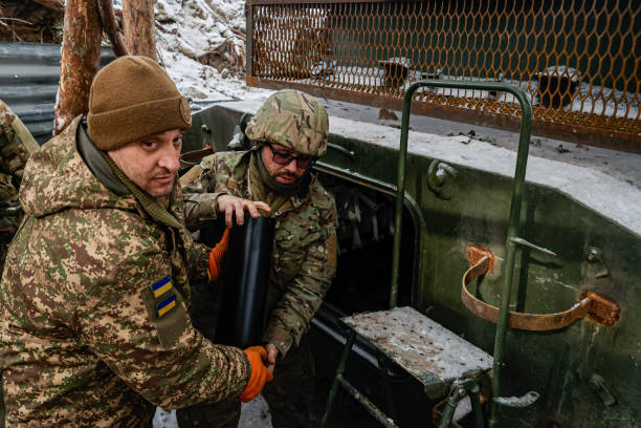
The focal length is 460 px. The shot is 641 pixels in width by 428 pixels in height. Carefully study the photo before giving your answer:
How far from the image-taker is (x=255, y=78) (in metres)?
4.38

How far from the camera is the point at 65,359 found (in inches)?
66.3

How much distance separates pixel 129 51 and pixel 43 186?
3.55 m

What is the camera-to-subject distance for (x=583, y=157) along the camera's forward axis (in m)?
2.41

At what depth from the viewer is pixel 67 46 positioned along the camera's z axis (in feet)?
12.4

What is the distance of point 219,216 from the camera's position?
2490 millimetres

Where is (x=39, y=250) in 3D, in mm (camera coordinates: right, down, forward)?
(-932, 120, 1538)

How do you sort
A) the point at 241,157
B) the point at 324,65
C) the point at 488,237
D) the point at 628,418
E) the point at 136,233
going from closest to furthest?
the point at 136,233, the point at 628,418, the point at 488,237, the point at 241,157, the point at 324,65

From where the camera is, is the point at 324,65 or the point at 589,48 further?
the point at 324,65

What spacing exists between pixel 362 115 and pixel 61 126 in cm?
257

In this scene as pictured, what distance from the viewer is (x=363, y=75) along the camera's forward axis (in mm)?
3498

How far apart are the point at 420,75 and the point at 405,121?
111 cm

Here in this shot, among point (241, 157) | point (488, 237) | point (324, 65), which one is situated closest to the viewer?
point (488, 237)

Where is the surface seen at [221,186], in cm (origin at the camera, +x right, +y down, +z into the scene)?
(-59, -17, 278)

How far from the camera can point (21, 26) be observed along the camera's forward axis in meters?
7.38

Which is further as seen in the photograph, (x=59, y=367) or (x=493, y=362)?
(x=493, y=362)

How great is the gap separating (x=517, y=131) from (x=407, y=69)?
0.90 meters

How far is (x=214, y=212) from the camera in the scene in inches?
96.3

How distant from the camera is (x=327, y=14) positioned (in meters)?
3.74

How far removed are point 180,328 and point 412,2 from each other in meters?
2.74

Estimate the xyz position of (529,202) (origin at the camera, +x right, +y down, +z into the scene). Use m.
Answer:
(0.90, -0.05, 2.01)

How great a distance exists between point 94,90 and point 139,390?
107cm
